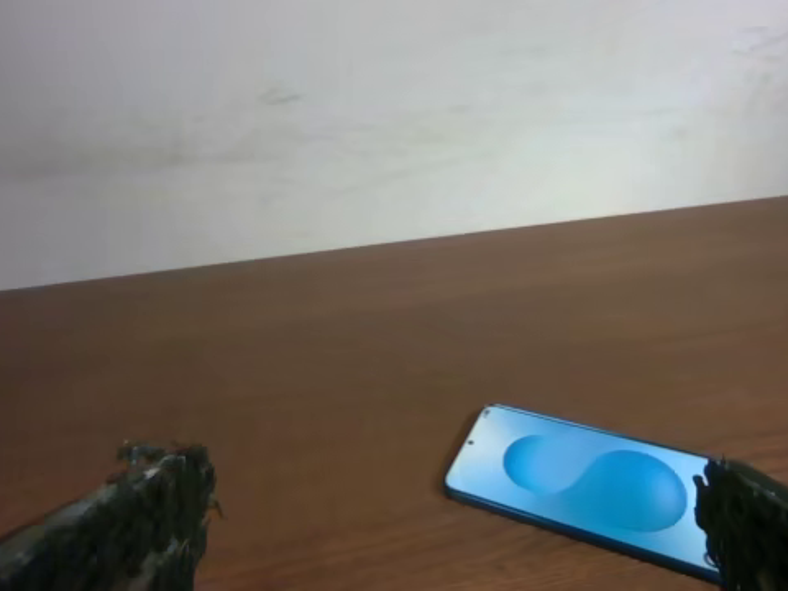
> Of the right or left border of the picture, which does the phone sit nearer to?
Right.
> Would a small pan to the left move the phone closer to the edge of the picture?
Yes.
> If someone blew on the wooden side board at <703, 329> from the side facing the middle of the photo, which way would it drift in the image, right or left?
Right.
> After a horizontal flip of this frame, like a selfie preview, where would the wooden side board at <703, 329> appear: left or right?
Left.
